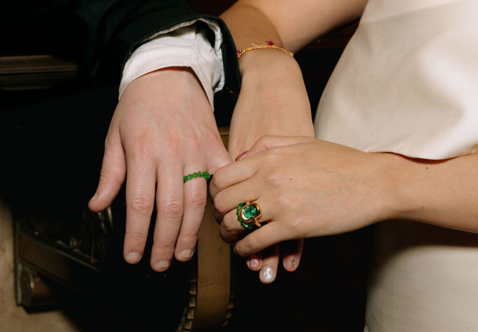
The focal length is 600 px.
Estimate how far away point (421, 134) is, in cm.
47.1
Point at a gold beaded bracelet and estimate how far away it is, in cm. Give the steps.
Pixel: (263, 46)
Edge pixels: (237, 50), (293, 53)
Apparent span = sqrt((293 - 237)^2 + (53 - 50)^2) = 56 px
True span: about 5.6 cm
Depth = focal length * true span / apparent span = 600 * 5.6 / 56 = 60.0 cm
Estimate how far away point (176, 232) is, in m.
0.478
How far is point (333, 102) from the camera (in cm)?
56.6
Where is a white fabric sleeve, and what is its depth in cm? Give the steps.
Pixel: (181, 55)
Edge pixels: (128, 58), (221, 52)
Apparent span = sqrt((221 - 128)^2 + (58 - 52)^2) = 93 px
True span: about 8.3 cm
Depth = focal length * true span / apparent span = 600 * 8.3 / 93 = 53.5 cm
